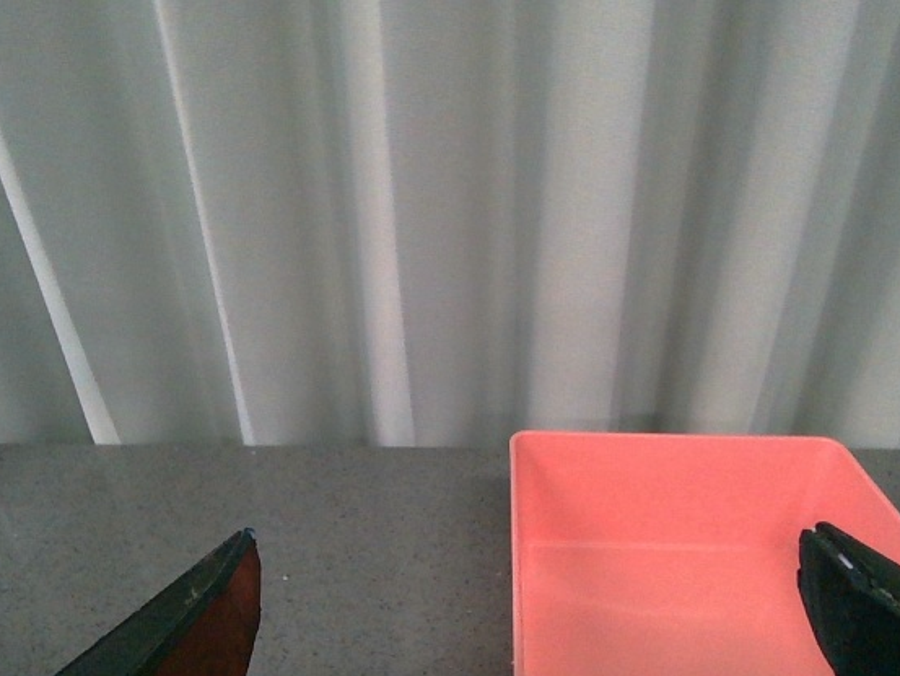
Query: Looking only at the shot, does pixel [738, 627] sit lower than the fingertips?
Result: yes
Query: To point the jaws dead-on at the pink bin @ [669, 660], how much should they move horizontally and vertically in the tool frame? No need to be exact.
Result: 5 in to the right, 12 in down
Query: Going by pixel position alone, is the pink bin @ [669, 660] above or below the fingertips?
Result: below
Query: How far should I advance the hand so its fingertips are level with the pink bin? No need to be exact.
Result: 8 in
